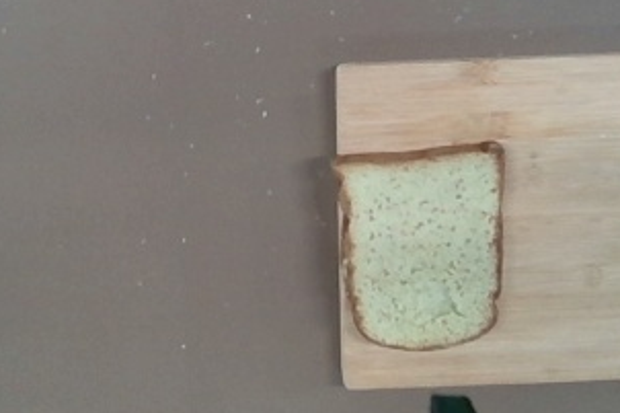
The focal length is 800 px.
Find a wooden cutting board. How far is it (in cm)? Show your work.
Position in the image: (590, 280)
Endpoints: (576, 57), (588, 379)
Span in pixels = sqrt((588 - 576)**2 + (379 - 57)**2) = 322 px
Physical span ~ 23.6 cm
Depth = focal length * physical span / span in pixels = 800 * 23.6 / 322 = 58.6 cm
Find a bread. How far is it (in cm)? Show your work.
Position in the image: (421, 212)
Endpoints: (419, 151), (433, 348)
Span in pixels = sqrt((433 - 419)**2 + (348 - 151)**2) = 197 px
Physical span ~ 14.2 cm
Depth = focal length * physical span / span in pixels = 800 * 14.2 / 197 = 57.7 cm
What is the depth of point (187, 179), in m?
0.56
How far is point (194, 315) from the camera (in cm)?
58.2
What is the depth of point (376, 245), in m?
0.54
